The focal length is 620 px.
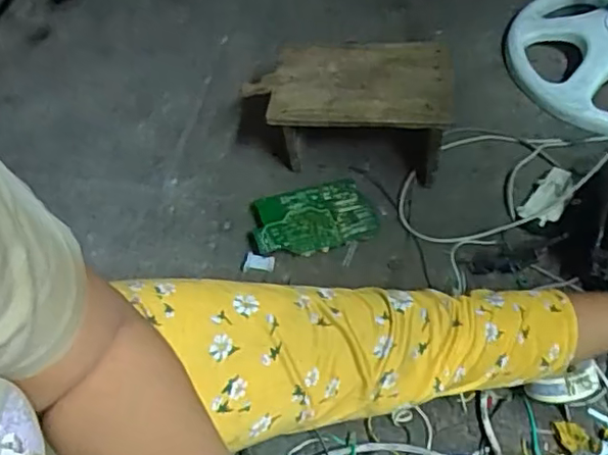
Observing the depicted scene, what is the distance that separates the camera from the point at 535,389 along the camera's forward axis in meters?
0.769

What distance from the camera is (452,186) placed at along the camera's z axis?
1.038 metres

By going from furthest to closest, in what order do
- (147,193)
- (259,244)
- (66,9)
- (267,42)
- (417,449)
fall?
1. (66,9)
2. (267,42)
3. (147,193)
4. (259,244)
5. (417,449)

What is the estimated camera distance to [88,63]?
4.029 feet

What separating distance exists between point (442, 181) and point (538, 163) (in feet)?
0.567

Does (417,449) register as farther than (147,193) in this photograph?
No

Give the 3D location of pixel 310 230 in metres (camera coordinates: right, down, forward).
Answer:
(0.010, 0.004, 0.963)

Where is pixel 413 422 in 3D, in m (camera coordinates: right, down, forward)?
(0.143, 0.256, 0.808)

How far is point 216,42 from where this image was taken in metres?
1.242

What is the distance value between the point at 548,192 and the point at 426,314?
1.557 feet

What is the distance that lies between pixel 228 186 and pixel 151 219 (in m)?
0.141

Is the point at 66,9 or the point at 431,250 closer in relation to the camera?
the point at 431,250

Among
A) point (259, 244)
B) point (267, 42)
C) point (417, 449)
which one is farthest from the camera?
point (267, 42)

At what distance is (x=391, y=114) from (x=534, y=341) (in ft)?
1.348

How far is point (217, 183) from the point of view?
1.075 m

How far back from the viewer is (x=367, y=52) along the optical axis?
1.001m

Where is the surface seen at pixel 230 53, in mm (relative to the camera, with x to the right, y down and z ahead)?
(-147, -349, 1234)

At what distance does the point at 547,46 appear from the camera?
3.968 ft

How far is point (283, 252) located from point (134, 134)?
1.307 ft

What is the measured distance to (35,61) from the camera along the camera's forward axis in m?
1.227

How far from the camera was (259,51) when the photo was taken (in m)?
1.193

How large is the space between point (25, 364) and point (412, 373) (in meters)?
0.413

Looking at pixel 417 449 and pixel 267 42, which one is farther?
pixel 267 42
